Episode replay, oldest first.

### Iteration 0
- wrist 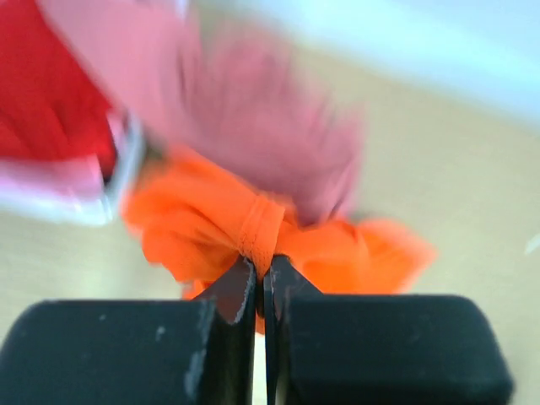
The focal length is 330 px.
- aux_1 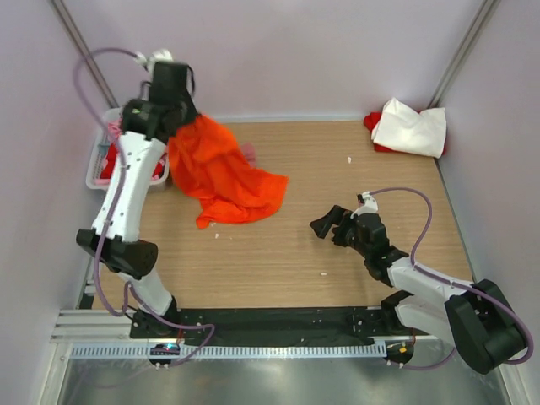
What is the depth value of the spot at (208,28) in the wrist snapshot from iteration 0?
49.6cm.

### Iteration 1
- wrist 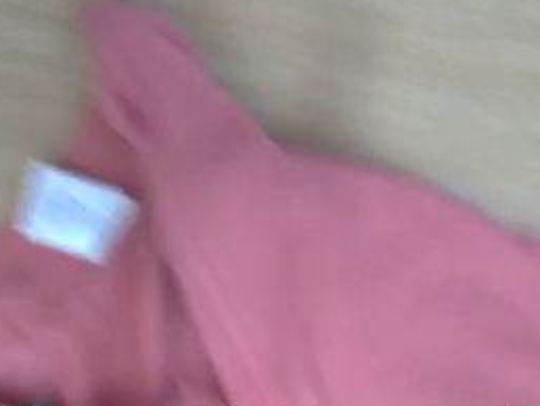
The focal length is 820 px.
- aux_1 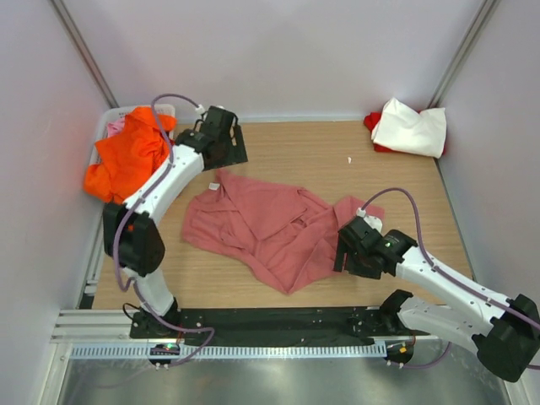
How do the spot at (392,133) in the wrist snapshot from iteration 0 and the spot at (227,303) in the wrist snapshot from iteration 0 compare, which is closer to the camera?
The spot at (227,303) in the wrist snapshot from iteration 0.
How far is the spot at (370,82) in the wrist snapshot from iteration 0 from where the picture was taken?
55.4cm.

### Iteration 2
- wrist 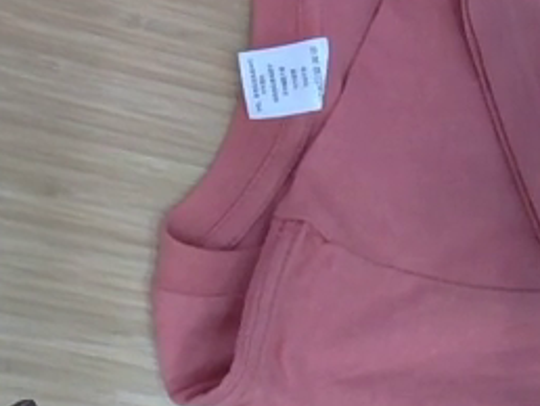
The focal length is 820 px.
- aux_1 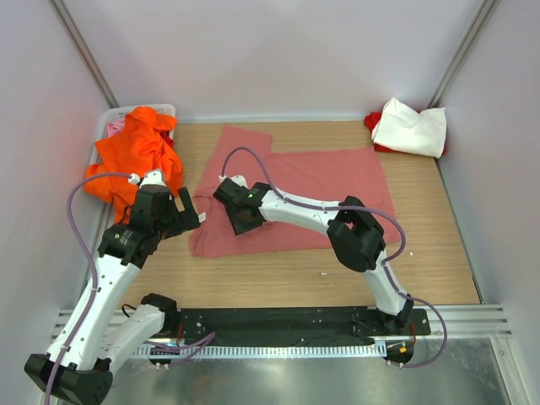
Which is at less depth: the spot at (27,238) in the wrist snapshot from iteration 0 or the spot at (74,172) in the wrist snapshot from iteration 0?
The spot at (74,172) in the wrist snapshot from iteration 0.
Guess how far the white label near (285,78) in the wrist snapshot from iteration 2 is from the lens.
32.2cm.
